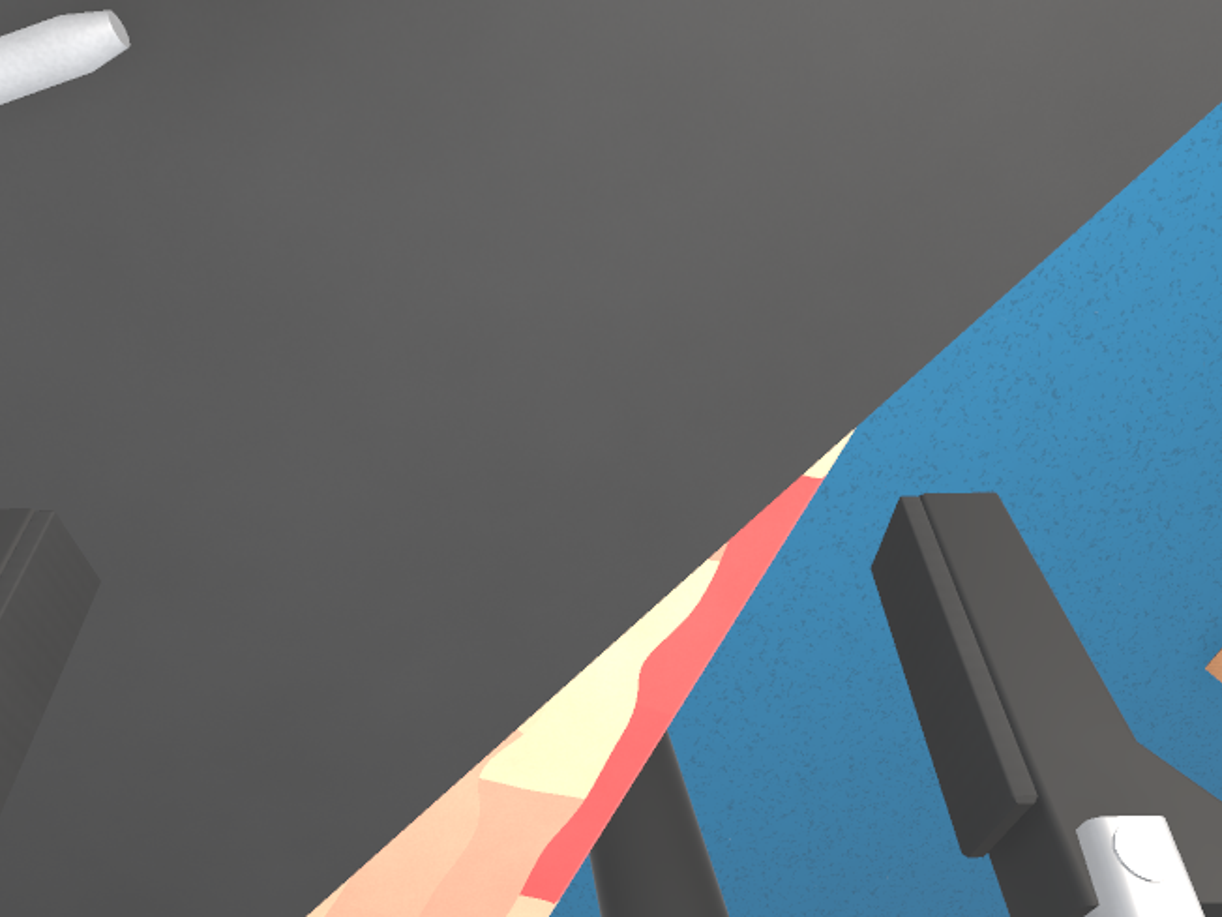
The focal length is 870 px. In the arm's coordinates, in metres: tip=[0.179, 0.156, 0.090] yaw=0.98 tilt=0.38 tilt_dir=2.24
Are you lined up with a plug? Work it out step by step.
Plug: pixel (21, 62)
Where the gripper would land: (465, 358)
Gap right in the picture: about -0.065 m
Gap up in the picture: about 0.055 m
Picture right, in the arm's axes = (cos(yaw), sin(yaw)) = (cos(0.98), sin(0.98)) = (0.557, 0.830)
Picture up, in the arm's axes = (-sin(yaw), cos(yaw)) = (-0.830, 0.557)
Move = gap right * picture right + gap up * picture up = -0.065 * (0.557, 0.830) + 0.055 * (-0.830, 0.557) = (-0.082, -0.023) m
Goal = tip + move = (0.179, 0.156) + (-0.082, -0.023) = (0.097, 0.133) m
Length of the move = sqrt((-0.082)^2 + (-0.023)^2) = 0.085 m
Lined up (within 0.02 m)? 0.085 >= 0.02, so no
